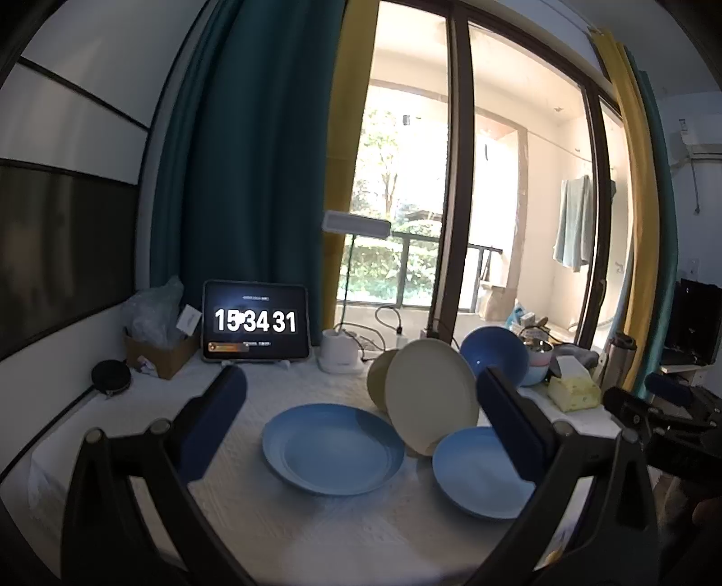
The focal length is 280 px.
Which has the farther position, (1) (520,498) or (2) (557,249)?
(2) (557,249)

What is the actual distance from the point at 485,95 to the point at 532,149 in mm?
701

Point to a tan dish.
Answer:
(379, 376)

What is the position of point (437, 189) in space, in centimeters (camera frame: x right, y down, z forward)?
(67.2, -87.7, 220.4)

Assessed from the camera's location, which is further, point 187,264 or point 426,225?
point 426,225

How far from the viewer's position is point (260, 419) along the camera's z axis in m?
0.38

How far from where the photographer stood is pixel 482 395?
0.10 m

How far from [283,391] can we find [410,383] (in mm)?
238

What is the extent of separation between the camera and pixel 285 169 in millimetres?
569

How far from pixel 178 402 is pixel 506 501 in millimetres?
513

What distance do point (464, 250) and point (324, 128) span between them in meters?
0.53

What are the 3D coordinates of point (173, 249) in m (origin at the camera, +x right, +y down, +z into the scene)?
(-0.449, -0.102, 0.556)

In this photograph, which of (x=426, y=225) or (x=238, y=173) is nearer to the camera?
(x=238, y=173)

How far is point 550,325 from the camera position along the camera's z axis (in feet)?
7.07

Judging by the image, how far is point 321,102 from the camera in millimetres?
504

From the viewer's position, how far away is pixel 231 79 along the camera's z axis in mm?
470

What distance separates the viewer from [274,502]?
9.20 inches

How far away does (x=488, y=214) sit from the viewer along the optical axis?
7.655 ft
